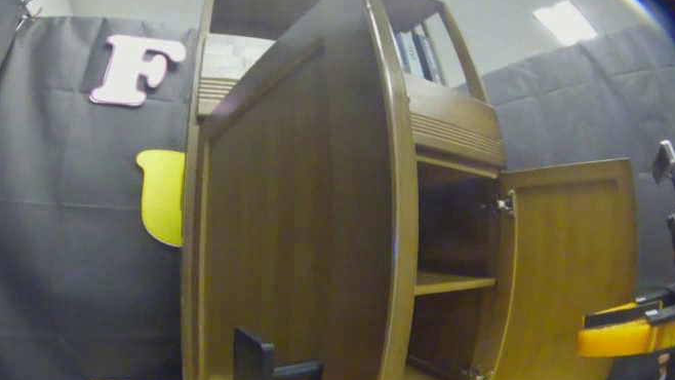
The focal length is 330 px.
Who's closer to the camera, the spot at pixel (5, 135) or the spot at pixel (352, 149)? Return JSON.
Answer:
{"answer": "spot at pixel (352, 149)"}
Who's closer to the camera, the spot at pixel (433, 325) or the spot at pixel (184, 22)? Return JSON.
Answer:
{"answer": "spot at pixel (433, 325)"}
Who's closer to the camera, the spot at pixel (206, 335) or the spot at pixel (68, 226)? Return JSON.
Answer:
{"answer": "spot at pixel (206, 335)"}
